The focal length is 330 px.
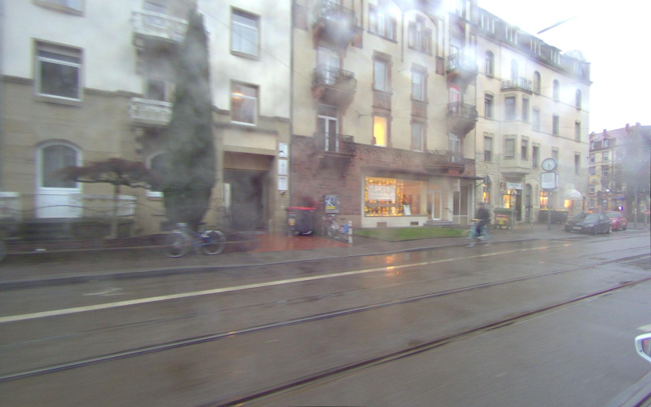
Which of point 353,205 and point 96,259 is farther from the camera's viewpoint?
point 353,205

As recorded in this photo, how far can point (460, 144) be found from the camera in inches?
1030

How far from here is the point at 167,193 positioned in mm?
10221

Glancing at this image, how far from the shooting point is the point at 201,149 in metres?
10.5

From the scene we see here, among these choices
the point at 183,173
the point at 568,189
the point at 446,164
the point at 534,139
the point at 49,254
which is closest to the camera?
the point at 49,254

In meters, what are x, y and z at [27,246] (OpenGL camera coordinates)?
(-7.85, -1.01, -8.73)

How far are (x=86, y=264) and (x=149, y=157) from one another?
771cm

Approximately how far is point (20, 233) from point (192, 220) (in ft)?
16.1

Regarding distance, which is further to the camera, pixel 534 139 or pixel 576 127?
pixel 576 127

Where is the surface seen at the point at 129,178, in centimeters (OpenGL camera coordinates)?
(-713, 96, -1201)

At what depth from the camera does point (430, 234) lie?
15844mm

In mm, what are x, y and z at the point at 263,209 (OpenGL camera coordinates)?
(-3713, -204, -19151)

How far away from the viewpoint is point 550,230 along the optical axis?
73.8 feet

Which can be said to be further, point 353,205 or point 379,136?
point 379,136

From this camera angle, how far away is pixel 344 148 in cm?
2012

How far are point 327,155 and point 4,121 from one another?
13572 mm

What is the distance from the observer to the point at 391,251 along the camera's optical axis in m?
12.1

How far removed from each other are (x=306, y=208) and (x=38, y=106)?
11.0 m

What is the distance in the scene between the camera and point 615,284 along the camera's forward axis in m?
6.74

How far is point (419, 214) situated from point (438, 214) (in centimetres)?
276

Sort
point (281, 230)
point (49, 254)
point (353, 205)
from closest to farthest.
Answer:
point (49, 254)
point (281, 230)
point (353, 205)

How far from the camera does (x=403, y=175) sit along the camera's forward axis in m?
22.9

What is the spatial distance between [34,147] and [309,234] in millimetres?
11370
